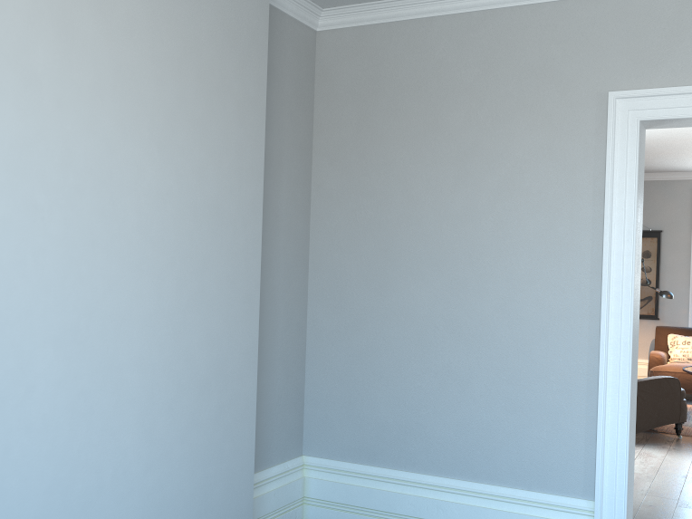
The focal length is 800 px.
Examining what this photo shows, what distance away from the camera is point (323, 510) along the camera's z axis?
166 inches

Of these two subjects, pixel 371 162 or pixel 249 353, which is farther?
pixel 371 162

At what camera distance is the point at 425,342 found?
159 inches

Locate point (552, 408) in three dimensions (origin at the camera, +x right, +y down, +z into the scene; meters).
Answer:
(0.96, 0.69, 3.75)

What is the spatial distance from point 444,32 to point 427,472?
7.22ft

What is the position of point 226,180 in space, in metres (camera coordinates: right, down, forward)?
(-0.47, -0.31, 3.17)

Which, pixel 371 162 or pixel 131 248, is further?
pixel 371 162

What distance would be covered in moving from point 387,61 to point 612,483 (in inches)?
91.3

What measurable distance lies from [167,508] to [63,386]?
0.72m

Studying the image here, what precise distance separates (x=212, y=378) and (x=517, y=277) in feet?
5.14

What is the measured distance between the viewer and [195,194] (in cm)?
299

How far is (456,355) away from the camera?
396cm

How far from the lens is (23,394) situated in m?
2.29

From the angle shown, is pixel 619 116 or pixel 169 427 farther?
pixel 619 116

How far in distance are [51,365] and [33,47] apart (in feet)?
3.05

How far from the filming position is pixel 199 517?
305 cm

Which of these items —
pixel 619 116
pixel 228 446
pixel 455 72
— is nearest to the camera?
pixel 228 446

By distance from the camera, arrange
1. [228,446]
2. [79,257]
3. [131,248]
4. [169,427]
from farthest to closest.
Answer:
[228,446], [169,427], [131,248], [79,257]

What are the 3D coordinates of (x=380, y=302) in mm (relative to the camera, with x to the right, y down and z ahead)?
(180, 225, 4154)

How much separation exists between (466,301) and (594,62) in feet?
4.12

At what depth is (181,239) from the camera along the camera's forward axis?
292 centimetres

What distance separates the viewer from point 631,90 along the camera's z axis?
360 cm

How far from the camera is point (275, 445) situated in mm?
4079
